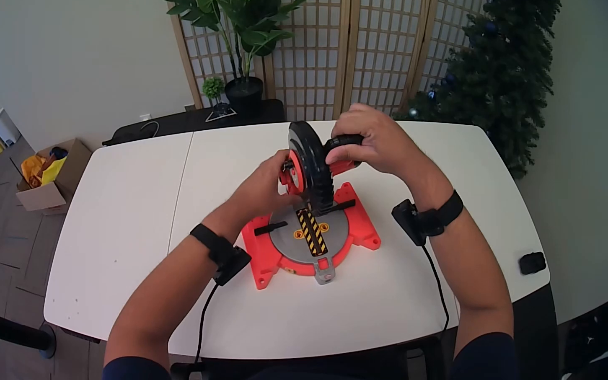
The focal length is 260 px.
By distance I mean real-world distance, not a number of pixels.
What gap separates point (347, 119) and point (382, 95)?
1.23m

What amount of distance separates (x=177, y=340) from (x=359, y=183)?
0.51 metres

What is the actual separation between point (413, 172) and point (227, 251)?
27.8 centimetres

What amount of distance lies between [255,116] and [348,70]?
0.53m

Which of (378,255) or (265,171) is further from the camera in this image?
(378,255)

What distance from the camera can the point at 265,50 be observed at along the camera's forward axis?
1.02 m

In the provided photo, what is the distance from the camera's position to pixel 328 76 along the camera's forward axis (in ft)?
4.08

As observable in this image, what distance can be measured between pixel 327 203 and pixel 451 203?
0.557 feet

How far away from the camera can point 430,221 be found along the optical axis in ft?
1.02

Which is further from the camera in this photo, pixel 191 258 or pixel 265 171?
pixel 265 171

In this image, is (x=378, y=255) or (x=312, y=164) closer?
(x=312, y=164)

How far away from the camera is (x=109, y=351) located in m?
0.19

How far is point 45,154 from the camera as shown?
121.8 cm

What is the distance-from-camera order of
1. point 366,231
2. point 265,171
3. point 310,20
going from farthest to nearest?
point 310,20, point 366,231, point 265,171

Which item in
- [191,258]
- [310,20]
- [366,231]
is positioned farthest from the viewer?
[310,20]

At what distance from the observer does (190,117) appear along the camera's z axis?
46.59 inches

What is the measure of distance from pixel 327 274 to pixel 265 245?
126 millimetres

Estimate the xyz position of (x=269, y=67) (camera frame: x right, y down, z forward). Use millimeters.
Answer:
(-163, -615, 1181)

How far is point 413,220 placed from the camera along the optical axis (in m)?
0.35

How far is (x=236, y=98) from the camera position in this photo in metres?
1.14

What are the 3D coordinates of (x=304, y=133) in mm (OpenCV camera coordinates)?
(2, -76, 342)

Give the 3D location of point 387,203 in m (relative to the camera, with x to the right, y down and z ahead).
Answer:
(0.194, 0.029, 0.572)

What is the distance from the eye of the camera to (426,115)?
1104 millimetres
